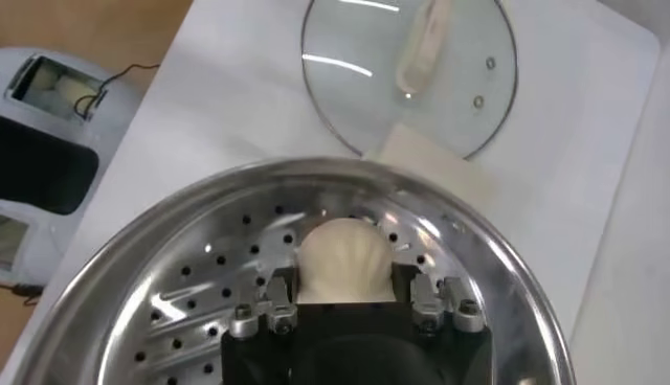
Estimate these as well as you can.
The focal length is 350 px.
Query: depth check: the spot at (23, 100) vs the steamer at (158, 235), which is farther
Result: the spot at (23, 100)
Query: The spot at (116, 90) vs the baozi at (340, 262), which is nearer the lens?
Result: the baozi at (340, 262)
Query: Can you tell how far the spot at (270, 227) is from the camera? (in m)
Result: about 0.266 meters
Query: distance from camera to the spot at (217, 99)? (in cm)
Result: about 39.9 centimeters
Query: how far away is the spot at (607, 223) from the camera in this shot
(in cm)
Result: about 46.2 centimeters
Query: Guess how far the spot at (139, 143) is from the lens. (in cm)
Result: about 38.2 centimeters
